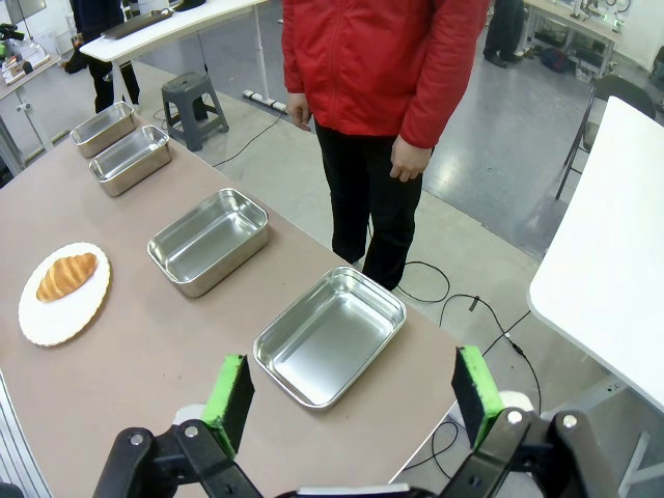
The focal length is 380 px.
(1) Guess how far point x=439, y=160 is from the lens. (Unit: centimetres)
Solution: Roughly 213.0 centimetres from the viewpoint.
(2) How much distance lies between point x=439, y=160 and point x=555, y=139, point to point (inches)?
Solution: Approximately 39.8 inches.
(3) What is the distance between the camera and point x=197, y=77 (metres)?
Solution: About 2.116 metres from the camera.
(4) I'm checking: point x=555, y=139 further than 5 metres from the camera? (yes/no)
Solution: No
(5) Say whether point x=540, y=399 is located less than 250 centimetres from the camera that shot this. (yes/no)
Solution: Yes
